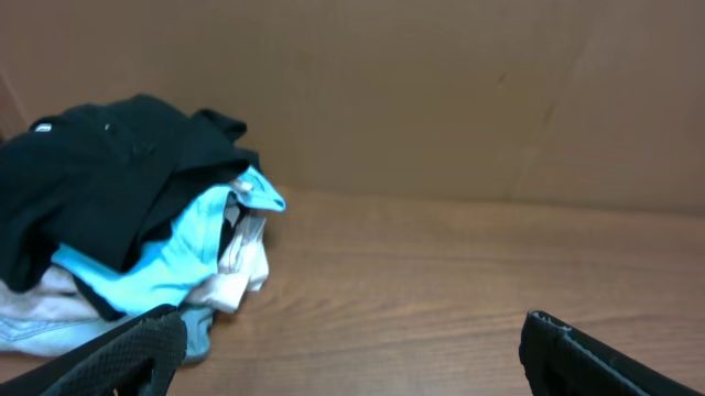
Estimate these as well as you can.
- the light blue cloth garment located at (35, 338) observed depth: 32.0 cm.
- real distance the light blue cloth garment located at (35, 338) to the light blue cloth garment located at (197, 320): 13.8 cm.
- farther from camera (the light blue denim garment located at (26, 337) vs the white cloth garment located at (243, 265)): The white cloth garment.
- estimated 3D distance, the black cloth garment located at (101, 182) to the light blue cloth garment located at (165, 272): 9.9 cm.
